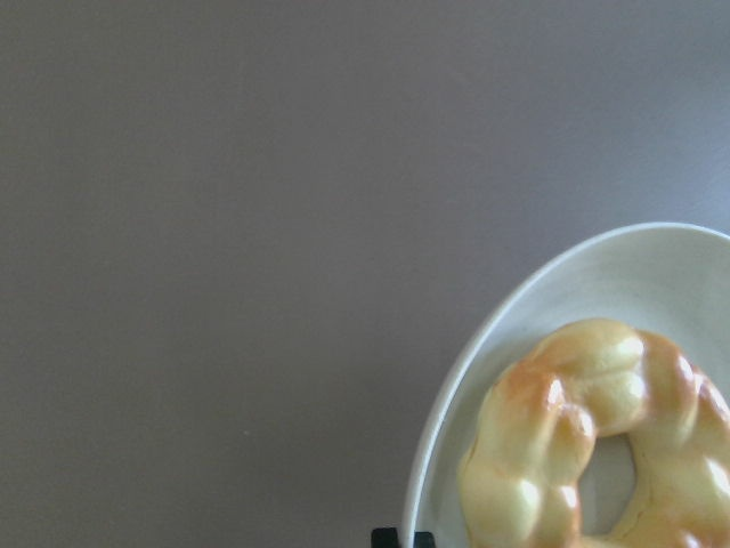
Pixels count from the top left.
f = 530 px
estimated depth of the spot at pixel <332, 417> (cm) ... 18.3
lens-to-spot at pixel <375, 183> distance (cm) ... 19.2
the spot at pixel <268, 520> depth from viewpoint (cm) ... 17.8
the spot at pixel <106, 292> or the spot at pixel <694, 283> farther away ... spot at pixel <694, 283>
